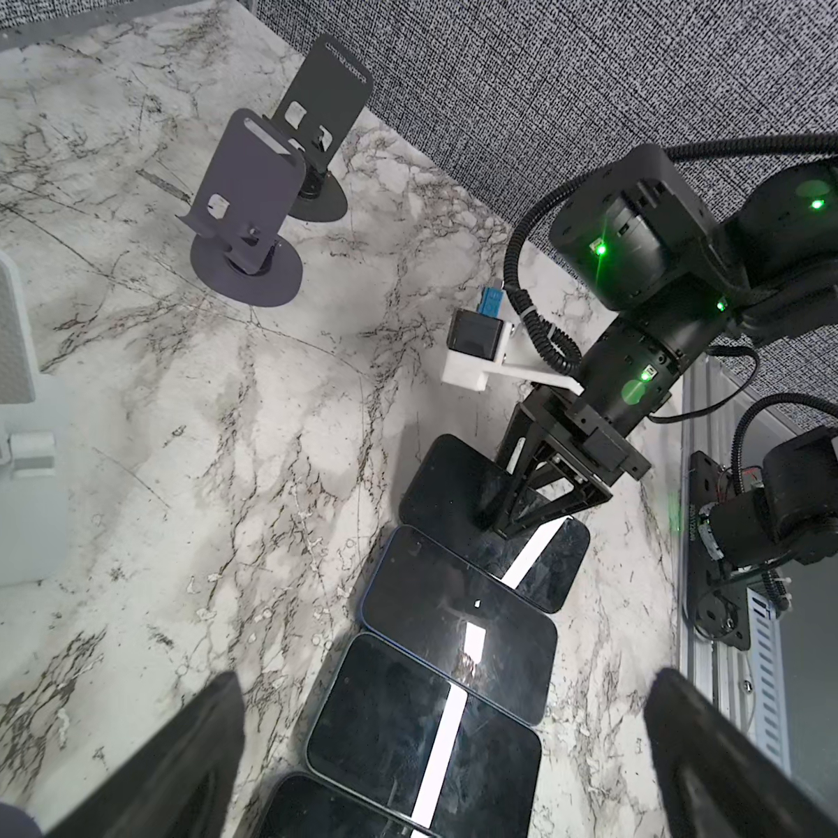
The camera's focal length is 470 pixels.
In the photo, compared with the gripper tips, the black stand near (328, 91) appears higher.
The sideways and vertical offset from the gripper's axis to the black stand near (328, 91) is 8.8 cm left and 14.8 cm up.
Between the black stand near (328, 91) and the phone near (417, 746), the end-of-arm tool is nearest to the phone.
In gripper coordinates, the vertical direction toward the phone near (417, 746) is down.
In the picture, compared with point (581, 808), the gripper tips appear higher.
